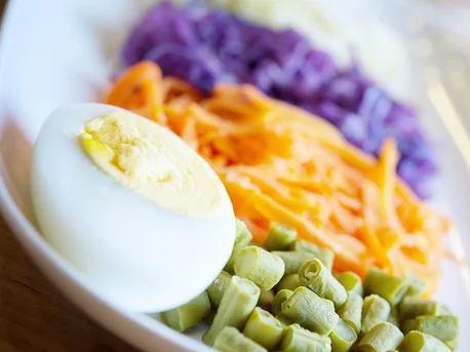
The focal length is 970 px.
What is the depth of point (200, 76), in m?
0.330
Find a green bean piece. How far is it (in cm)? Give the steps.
Position in the image: (233, 307)
Endpoints: (207, 344), (251, 282)
Apparent size = √((251 − 207)² + (344 − 282)²) = 76 px
Real size ≈ 1.7 cm
Depth = focal length × real size / apparent size = 970 × 1.7 / 76 = 21.7 cm
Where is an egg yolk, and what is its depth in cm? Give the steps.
Position in the image: (152, 163)
Endpoints: (86, 123), (219, 203)
Apparent size = √((219 − 86)² + (203 − 123)²) = 155 px
Real size ≈ 3.6 cm
Depth = focal length × real size / apparent size = 970 × 3.6 / 155 = 22.5 cm
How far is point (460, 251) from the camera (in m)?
0.327
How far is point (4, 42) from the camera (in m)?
0.263
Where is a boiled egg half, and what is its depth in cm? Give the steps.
Position in the image: (129, 206)
Endpoints: (47, 118), (205, 286)
Apparent size = √((205 − 47)² + (286 − 118)²) = 231 px
Real size ≈ 5.2 cm
Depth = focal length × real size / apparent size = 970 × 5.2 / 231 = 21.8 cm
